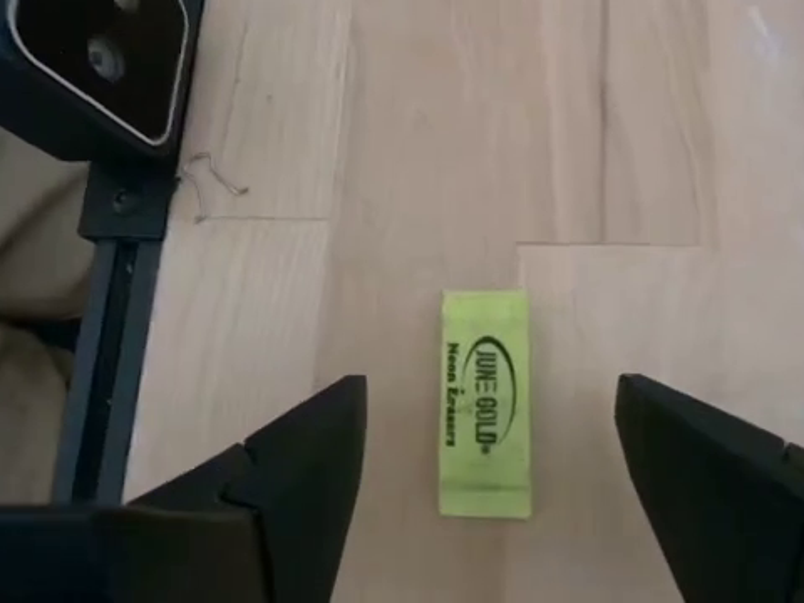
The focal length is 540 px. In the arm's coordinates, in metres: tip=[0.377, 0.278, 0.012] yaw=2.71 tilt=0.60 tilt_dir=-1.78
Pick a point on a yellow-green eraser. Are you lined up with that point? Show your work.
Yellow-green eraser: at (488, 429)
Where the gripper would land if lowered vertically: (491, 397)
Gap right in the picture ≈ 0.000 m
Gap up in the picture ≈ -0.007 m
Picture right, in the arm's axes = (cos(yaw), sin(yaw)) = (cos(2.71), sin(2.71)) = (-0.908, 0.418)
Picture up, in the arm's axes = (-sin(yaw), cos(yaw)) = (-0.418, -0.908)
Move = gap right × picture right + gap up × picture up = 0.000 × (-0.908, 0.418) + (-0.007) × (-0.418, -0.908) = (0.003, 0.006) m
Goal = tip + move = (0.377, 0.278) + (0.003, 0.006) = (0.380, 0.284) m
Length of the move = √(0.003² + 0.006²) = 0.007 m
Lined up (within 0.02 m)? 0.007 < 0.02, so yes
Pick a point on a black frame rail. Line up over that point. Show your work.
Black frame rail: at (109, 334)
Where the gripper would land if lowered vertically: (491, 397)
Gap right in the picture ≈ -0.095 m
Gap up in the picture ≈ 0.016 m
Picture right, in the arm's axes = (cos(yaw), sin(yaw)) = (cos(2.71), sin(2.71)) = (-0.908, 0.418)
Picture up, in the arm's axes = (-sin(yaw), cos(yaw)) = (-0.418, -0.908)
Move = gap right × picture right + gap up × picture up = -0.095 × (-0.908, 0.418) + 0.016 × (-0.418, -0.908) = (0.080, -0.054) m
Goal = tip + move = (0.377, 0.278) + (0.080, -0.054) = (0.457, 0.224) m
Length of the move = √(0.080² + (-0.054)²) = 0.097 m
Lined up already (within 0.02 m)? 0.097 ≥ 0.02, so no
